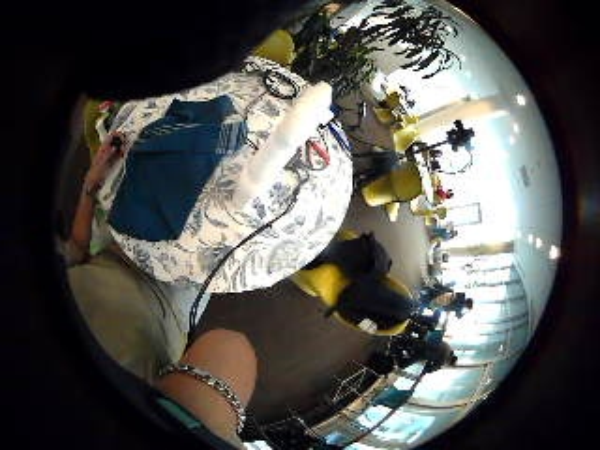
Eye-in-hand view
the spot at 209,237/the spot at 319,190 farther from lens: the spot at 319,190
the spot at 312,182/the spot at 244,218 farther from lens: the spot at 312,182
the spot at 330,199/the spot at 265,212 farther from lens: the spot at 330,199
the spot at 304,164 z-depth: 436 mm
